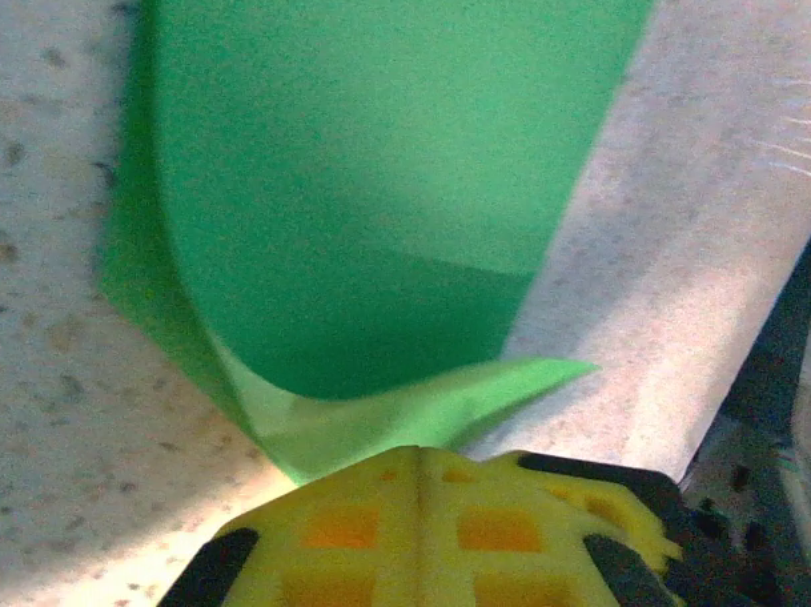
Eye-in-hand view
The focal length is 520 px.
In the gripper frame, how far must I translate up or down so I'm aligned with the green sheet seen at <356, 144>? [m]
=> It's 0.057 metres up in the gripper's frame.
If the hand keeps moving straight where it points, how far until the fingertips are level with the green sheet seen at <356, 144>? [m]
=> 0.011 metres more.
